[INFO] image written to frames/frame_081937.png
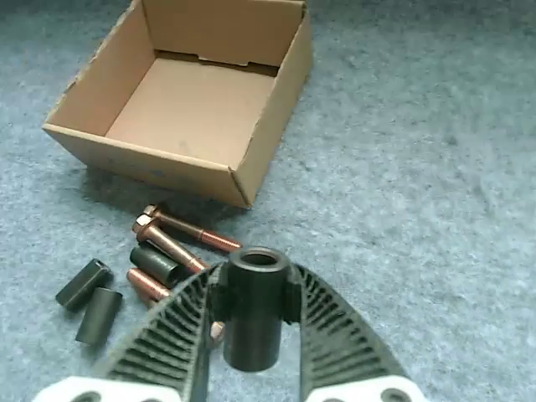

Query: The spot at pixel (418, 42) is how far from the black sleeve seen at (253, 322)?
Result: roughly 29.1 centimeters
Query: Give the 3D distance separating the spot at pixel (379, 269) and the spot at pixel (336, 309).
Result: roughly 14.0 centimeters
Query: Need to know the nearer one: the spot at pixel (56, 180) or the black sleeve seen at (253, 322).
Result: the black sleeve seen at (253, 322)
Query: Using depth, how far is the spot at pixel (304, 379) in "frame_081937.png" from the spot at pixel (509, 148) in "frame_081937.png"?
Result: roughly 24.5 centimeters
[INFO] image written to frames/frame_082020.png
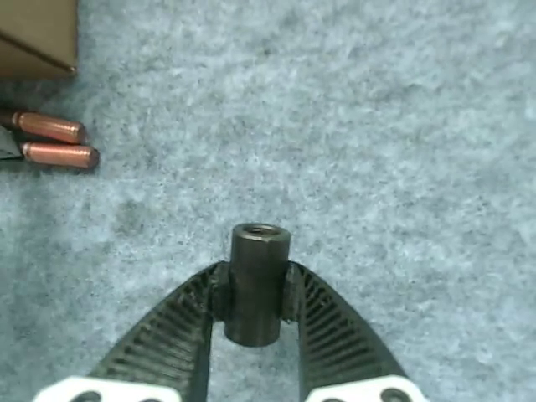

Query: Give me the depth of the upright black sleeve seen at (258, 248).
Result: roughly 10.9 centimeters
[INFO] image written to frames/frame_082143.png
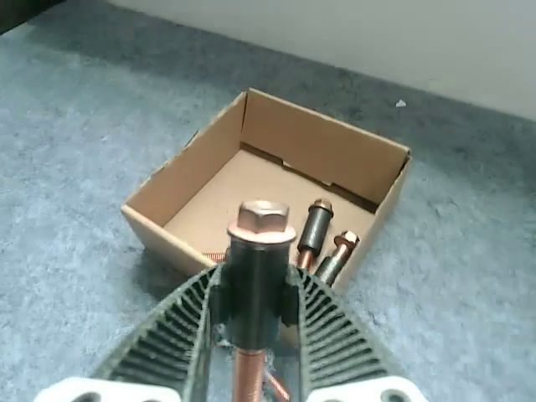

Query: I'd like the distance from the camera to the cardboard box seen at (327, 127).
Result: roughly 29.9 centimeters
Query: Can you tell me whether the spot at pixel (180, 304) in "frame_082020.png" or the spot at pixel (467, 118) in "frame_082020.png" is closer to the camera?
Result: the spot at pixel (180, 304) in "frame_082020.png"
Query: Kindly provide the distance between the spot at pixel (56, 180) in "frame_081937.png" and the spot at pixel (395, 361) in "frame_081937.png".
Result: roughly 31.1 centimeters
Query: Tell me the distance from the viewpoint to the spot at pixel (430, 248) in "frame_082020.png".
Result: roughly 13.4 centimeters
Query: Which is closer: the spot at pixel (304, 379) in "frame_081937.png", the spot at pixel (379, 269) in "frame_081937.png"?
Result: the spot at pixel (304, 379) in "frame_081937.png"
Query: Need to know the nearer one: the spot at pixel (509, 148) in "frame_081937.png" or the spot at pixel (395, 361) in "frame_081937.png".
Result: the spot at pixel (395, 361) in "frame_081937.png"
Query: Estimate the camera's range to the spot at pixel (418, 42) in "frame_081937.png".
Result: roughly 31.5 centimeters
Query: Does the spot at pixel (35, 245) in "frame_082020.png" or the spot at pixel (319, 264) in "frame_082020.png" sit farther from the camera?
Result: the spot at pixel (35, 245) in "frame_082020.png"
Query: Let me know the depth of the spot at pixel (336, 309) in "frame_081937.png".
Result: roughly 10.2 centimeters
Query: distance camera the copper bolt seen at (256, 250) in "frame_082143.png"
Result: roughly 10.7 centimeters
